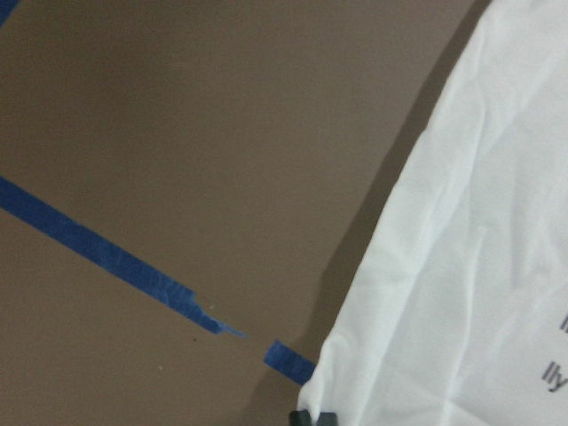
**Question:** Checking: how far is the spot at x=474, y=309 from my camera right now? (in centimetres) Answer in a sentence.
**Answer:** I'd say 17.5 cm.

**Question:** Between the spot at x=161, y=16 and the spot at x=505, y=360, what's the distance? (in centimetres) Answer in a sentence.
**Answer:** It comes to 20.1 cm.

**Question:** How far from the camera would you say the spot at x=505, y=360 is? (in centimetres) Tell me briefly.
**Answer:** 17.7 cm or so.

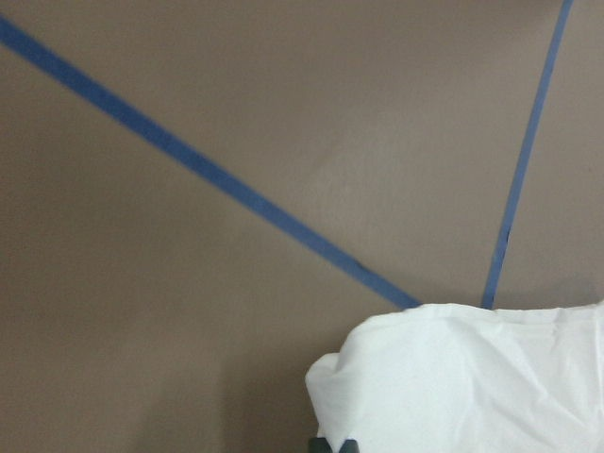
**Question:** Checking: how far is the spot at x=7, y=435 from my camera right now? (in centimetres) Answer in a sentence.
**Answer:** I'd say 16.6 cm.

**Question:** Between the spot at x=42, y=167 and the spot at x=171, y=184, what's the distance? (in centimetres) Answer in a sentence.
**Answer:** It comes to 5.3 cm.

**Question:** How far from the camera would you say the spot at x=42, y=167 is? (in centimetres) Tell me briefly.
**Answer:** 18.6 cm or so.

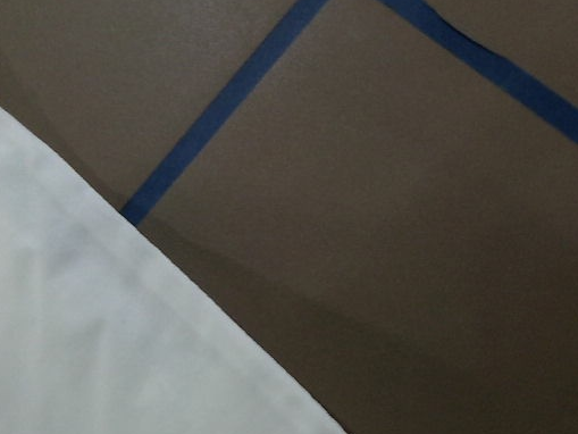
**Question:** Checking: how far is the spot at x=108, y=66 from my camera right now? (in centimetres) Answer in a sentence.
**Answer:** I'd say 22.5 cm.

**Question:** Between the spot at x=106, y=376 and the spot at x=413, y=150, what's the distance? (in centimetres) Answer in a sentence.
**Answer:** It comes to 14.2 cm.

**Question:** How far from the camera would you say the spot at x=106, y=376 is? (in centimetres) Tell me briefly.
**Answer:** 19.6 cm or so.

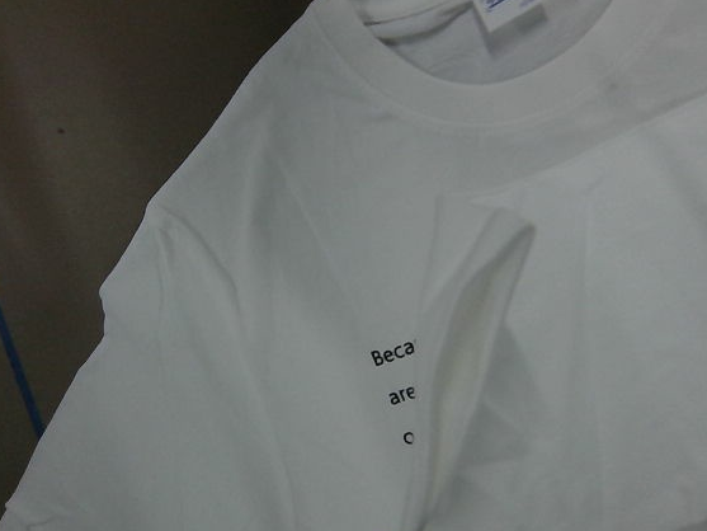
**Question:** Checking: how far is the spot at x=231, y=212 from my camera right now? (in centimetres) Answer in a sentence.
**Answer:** I'd say 35.6 cm.

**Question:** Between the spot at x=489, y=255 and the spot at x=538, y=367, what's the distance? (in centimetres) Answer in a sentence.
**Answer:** It comes to 9.0 cm.

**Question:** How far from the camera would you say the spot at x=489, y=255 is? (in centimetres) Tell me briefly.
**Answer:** 23.0 cm or so.

